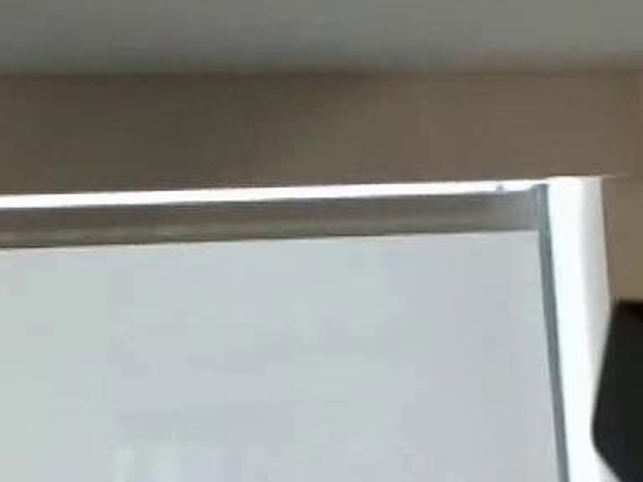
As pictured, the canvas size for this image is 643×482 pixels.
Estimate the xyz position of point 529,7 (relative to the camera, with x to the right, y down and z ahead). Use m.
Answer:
(0.147, -0.173, 0.960)

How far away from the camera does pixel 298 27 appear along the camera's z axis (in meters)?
0.96

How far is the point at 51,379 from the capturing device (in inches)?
44.31

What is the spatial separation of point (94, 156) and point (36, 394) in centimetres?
23.1

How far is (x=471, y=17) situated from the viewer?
0.98 metres

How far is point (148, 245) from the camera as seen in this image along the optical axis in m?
1.17

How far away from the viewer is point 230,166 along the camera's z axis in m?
1.14

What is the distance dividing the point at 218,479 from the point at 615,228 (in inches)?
18.29

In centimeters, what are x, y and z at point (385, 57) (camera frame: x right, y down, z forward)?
(5.2, -16.0, 110.7)

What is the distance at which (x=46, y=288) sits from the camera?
112.3 cm

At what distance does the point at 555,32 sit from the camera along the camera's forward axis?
3.517 feet

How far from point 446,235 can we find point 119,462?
0.41 meters

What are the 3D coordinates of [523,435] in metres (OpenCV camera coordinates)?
(0.197, 0.199, 1.345)

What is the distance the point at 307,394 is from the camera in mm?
1241

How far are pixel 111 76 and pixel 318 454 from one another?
0.43m

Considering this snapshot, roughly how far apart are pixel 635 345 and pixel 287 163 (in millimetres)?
1004

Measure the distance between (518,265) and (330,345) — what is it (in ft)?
0.74

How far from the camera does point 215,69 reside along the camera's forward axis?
3.572ft
